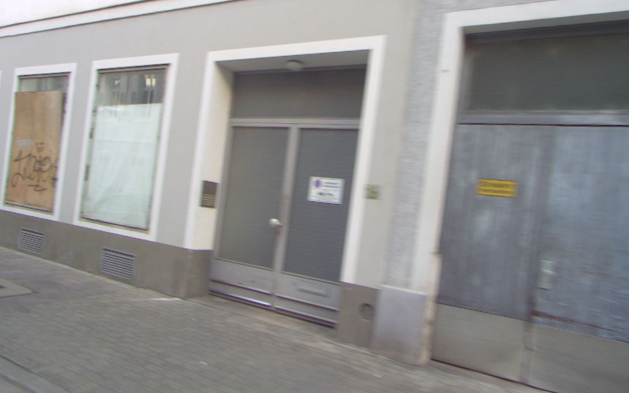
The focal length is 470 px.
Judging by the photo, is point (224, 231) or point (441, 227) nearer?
point (441, 227)

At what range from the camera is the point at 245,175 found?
680cm

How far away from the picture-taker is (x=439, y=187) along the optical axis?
4826mm

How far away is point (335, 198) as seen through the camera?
5.84 metres

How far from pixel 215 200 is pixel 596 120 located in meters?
4.65

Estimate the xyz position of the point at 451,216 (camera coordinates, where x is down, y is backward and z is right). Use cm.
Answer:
(20, -491, 142)

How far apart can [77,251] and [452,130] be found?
6149mm

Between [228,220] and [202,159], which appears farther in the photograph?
[228,220]

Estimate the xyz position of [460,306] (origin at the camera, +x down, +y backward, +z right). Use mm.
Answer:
(1083, -4782, 1483)

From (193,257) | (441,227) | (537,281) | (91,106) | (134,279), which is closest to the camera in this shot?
(537,281)

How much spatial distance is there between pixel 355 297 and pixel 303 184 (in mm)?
1665

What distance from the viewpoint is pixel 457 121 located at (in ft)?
16.3

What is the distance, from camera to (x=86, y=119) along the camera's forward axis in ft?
25.4

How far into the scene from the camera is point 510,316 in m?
4.55

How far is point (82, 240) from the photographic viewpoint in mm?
7506

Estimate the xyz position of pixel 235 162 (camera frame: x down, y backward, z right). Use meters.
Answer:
(-0.48, -6.93, -1.18)

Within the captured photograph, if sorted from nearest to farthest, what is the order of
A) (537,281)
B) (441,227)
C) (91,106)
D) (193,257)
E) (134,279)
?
1. (537,281)
2. (441,227)
3. (193,257)
4. (134,279)
5. (91,106)

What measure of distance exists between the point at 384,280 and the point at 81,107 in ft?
19.6

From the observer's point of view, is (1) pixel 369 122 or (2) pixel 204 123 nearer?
(1) pixel 369 122

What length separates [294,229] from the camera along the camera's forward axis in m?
6.02

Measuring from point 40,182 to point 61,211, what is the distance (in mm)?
919

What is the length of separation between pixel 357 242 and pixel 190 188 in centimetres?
262

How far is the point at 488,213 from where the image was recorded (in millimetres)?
4759
